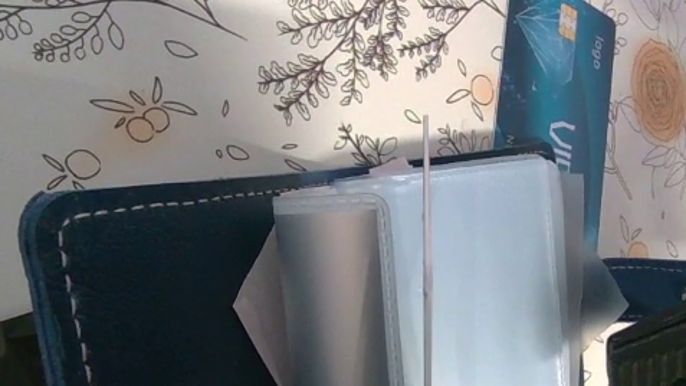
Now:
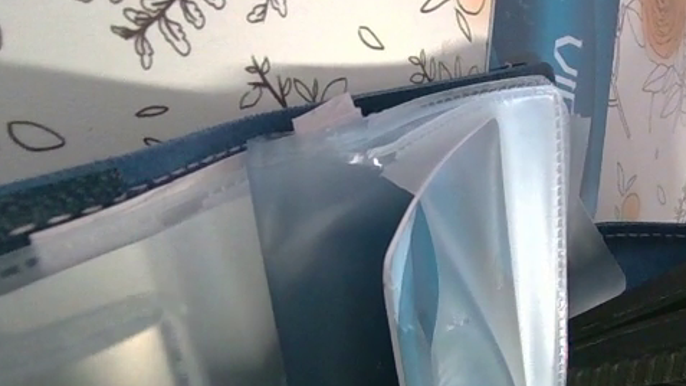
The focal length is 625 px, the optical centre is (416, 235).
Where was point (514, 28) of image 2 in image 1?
[514, 114]
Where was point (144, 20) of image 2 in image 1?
[289, 102]
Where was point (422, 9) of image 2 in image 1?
[447, 100]
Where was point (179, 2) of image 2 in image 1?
[306, 94]
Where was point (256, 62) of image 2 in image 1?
[344, 126]
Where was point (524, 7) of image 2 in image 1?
[524, 101]
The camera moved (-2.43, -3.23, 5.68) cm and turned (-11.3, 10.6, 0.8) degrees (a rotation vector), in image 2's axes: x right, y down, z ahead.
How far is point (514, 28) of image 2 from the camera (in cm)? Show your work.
Same point in image 1: (514, 114)
Lens distortion: small
Without the rotation = (514, 114) rotated by (11.3, -10.6, -0.8) degrees = (397, -19)
Disparity in x = 397 - 514 = -117 px
Pixels from centre = 397 - 416 = -19 px
Depth = (focal length × move right - pixels from centre × move ahead) / disparity = (625 × (-2.43) - (-19) × 5.68) / (-117) = (-1518.75 - (-107.92)) / (-117) = -1410.83 / (-117) = 12.1 cm
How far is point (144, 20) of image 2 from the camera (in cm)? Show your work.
Same point in image 1: (289, 102)
Lens distortion: small
Without the rotation = (289, 102) rotated by (11.3, -10.6, -0.8) degrees = (146, -44)
Disparity in y = -44 - 20 = -64 px
Pixels from centre = -44 - 235 = -279 px
Depth = (focal length × move down - pixels from centre × move ahead) / disparity = (625 × (-3.23) - (-279) × 5.68) / (-64) = (-2018.75 - (-1584.72)) / (-64) = -434.03 / (-64) = 6.8 cm
